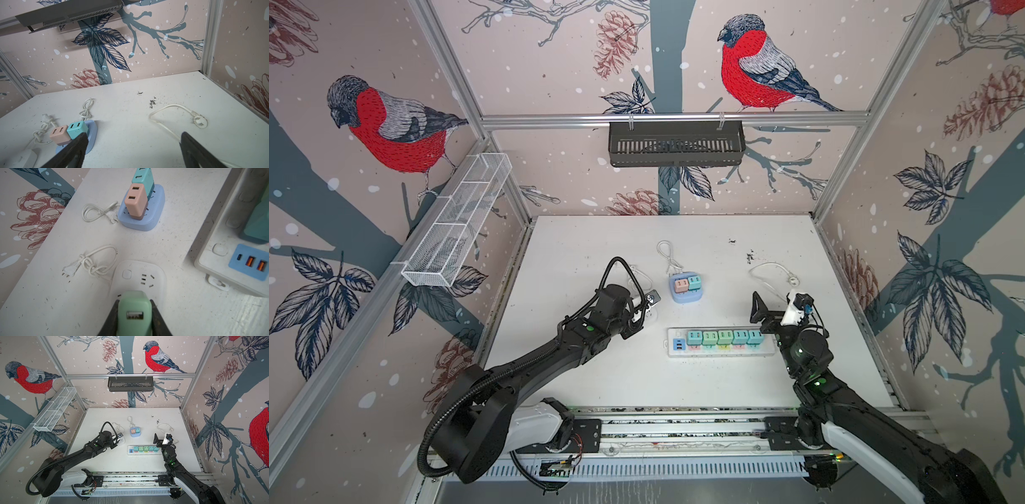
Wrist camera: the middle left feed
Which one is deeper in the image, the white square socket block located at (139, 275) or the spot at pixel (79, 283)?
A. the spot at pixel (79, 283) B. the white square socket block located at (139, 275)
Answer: A.
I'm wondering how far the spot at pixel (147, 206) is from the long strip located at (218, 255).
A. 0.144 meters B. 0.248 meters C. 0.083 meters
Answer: A.
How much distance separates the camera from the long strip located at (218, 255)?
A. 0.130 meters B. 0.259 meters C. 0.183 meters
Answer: A.
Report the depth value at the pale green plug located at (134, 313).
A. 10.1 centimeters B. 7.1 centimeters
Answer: B.
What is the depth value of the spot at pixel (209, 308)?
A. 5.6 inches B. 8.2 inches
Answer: A.
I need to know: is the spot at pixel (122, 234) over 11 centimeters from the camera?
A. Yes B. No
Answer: A.
